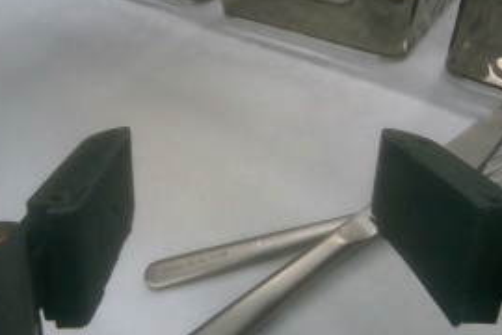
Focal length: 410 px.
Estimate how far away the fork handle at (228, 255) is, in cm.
18.0
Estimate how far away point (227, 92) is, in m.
0.262
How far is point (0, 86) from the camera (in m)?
0.319
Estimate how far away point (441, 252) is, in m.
0.075
